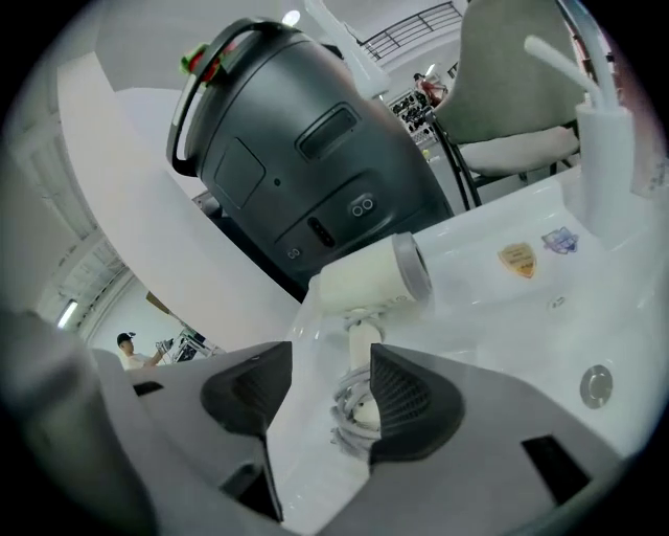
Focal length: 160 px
**Question:** Depth ordering question: the hair dryer at (366,277) in front of the large dark grey bin at (304,157) relative to the camera?
**Answer:** yes

**Question:** Depth ordering question: the point at (400,315) in front of the point at (221,320) relative to the camera?
**Answer:** yes

**Question:** Depth ordering question: the point at (356,288) in front of the point at (198,258) relative to the camera?
**Answer:** yes

**Question:** Depth ordering question: the point at (306,254) in front of the point at (374,222) relative to the camera?
**Answer:** no

